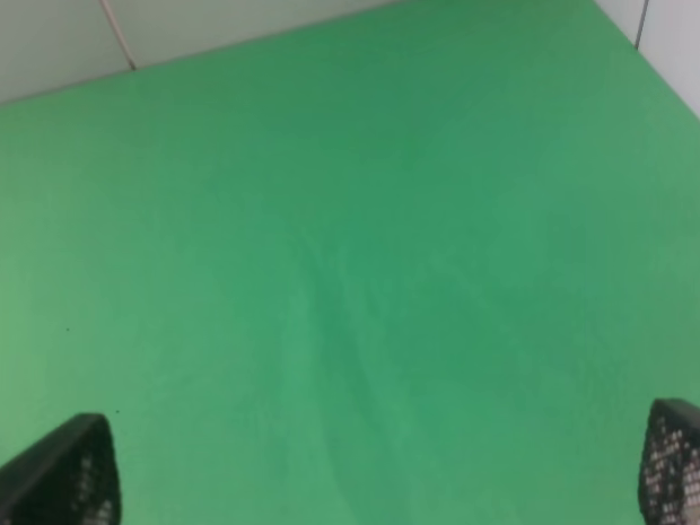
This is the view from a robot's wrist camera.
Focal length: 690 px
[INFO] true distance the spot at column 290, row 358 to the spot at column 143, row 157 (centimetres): 23.7
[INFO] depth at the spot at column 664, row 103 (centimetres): 51.0
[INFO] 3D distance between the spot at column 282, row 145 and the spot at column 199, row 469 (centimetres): 26.5
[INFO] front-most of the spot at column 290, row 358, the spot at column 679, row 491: spot at column 679, row 491
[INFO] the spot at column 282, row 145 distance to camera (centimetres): 54.2
